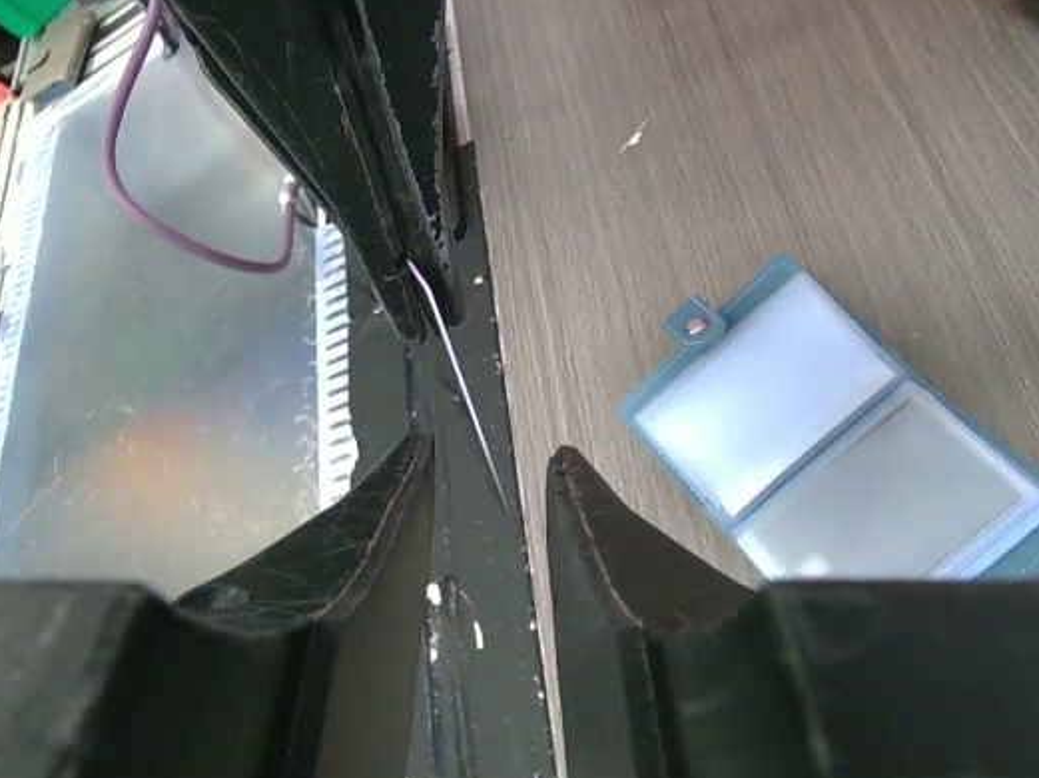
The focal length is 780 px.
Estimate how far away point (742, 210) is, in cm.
38.9
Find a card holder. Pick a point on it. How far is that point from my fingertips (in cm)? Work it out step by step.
Where the fingertips would meet: at (486, 454), depth ~ 14.9 cm
Card holder: at (824, 455), depth ~ 31.7 cm
Forward = object depth - fingertip depth = 31.7 - 14.9 = 16.8 cm
Right of the fingertips ~ 13.4 cm
Down from the fingertips ~ 2.1 cm
Total distance = sqrt(forward**2 + right**2 + down**2) = sqrt(16.8**2 + 13.4**2 + 2.1**2) = 21.6 cm
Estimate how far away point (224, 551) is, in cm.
47.9
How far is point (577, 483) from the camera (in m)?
0.116
